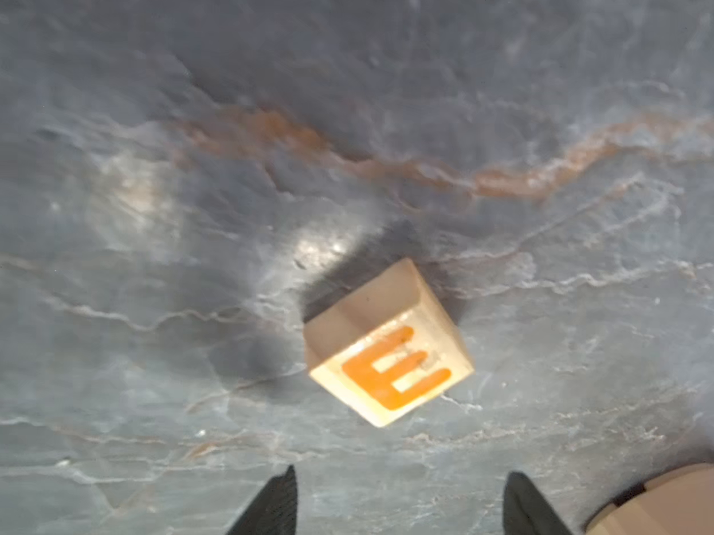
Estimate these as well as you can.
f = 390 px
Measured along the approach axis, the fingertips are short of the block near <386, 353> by 0.3 inches.
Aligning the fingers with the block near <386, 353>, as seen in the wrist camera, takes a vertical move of 1.4 inches up.
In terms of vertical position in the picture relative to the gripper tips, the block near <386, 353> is further up.
